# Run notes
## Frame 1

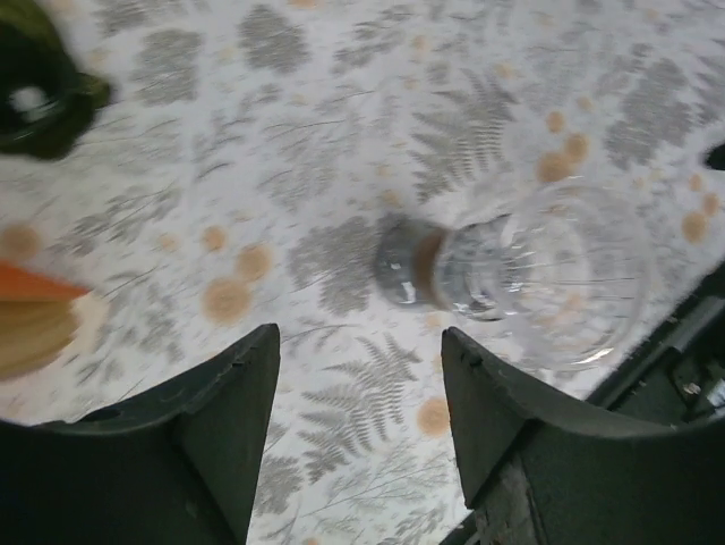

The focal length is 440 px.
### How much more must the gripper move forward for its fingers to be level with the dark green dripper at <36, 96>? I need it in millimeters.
235

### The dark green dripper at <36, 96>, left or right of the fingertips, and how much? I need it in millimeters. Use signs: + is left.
+249

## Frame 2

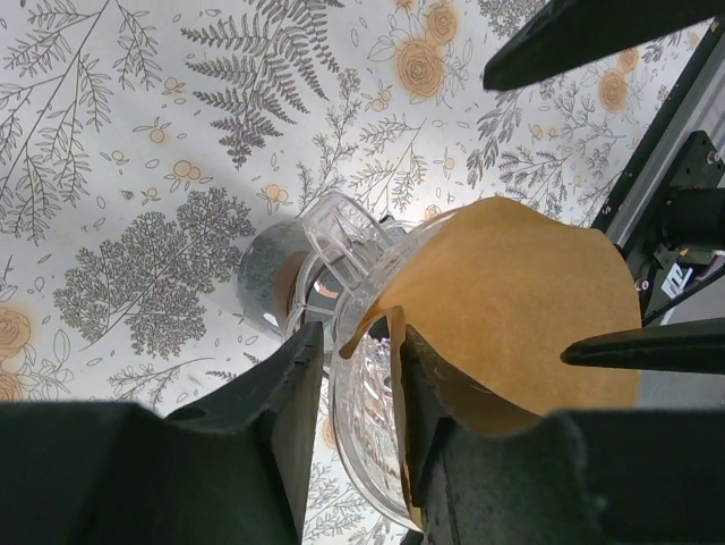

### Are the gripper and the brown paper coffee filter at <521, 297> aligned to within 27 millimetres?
no

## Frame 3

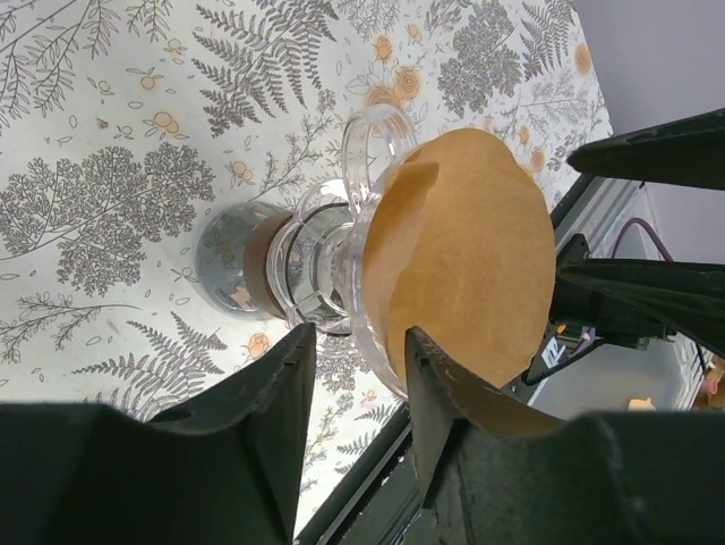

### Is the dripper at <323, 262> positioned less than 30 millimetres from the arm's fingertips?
no

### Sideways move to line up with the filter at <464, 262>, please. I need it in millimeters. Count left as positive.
-40

